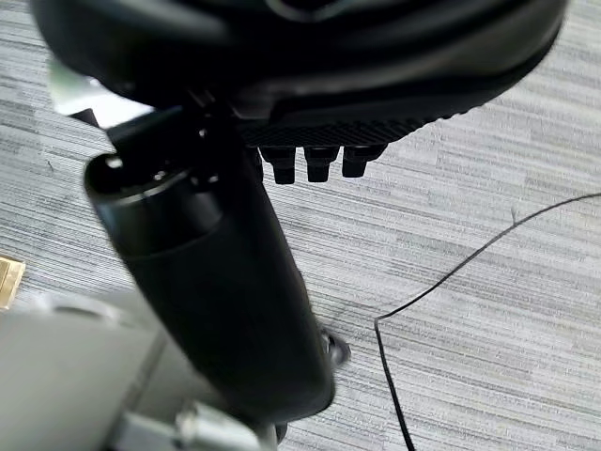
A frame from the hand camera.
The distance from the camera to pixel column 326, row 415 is 574 millimetres.
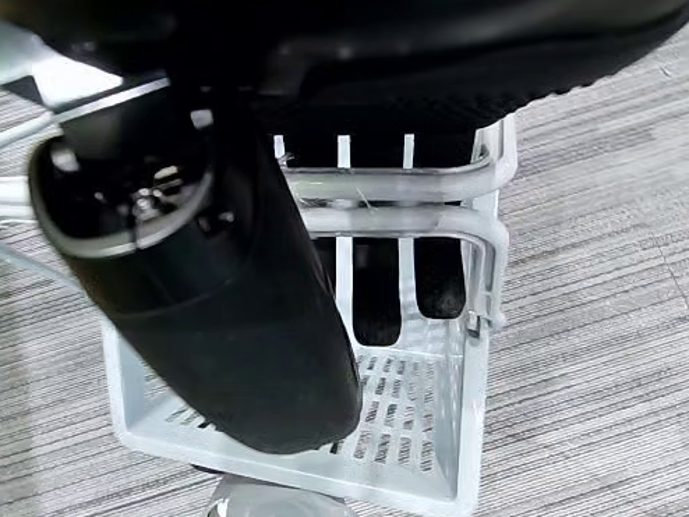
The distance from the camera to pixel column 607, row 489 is 526 millimetres.
